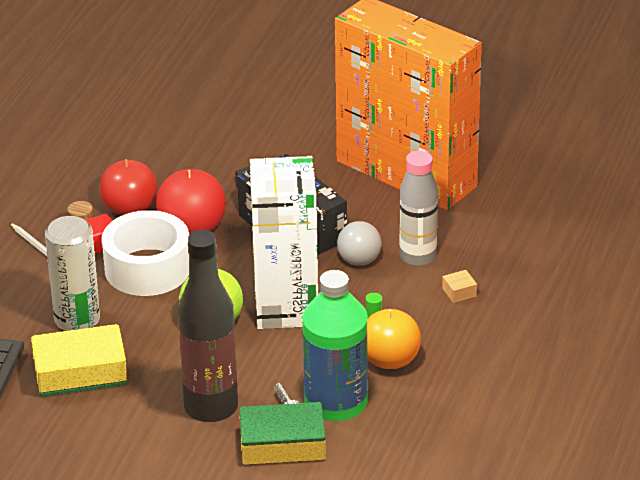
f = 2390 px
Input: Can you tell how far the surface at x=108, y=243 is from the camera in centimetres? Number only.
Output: 280
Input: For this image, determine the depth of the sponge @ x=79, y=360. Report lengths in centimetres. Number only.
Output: 264
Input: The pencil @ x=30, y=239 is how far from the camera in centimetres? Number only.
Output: 287
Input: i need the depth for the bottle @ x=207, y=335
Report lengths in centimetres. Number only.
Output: 254
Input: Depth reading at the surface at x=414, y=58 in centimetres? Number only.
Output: 282
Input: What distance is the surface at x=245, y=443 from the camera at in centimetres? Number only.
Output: 254
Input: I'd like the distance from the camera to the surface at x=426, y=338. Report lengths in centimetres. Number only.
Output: 273
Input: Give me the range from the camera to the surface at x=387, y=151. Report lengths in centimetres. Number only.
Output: 293
